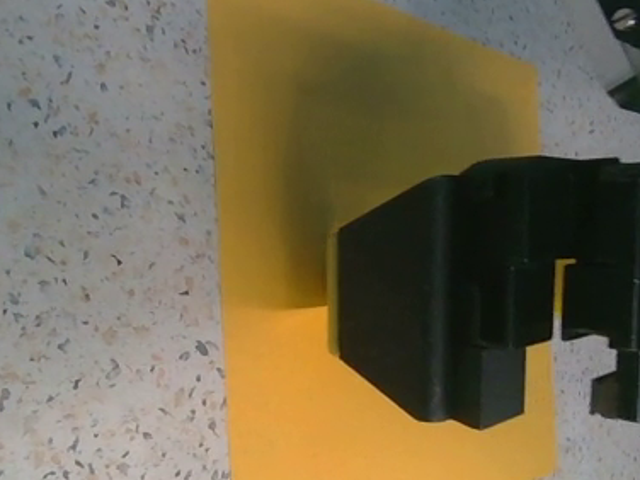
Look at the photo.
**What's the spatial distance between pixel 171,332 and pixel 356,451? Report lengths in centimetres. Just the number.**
8.4

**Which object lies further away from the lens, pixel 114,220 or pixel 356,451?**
pixel 356,451

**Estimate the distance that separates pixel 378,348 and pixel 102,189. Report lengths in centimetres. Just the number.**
8.1

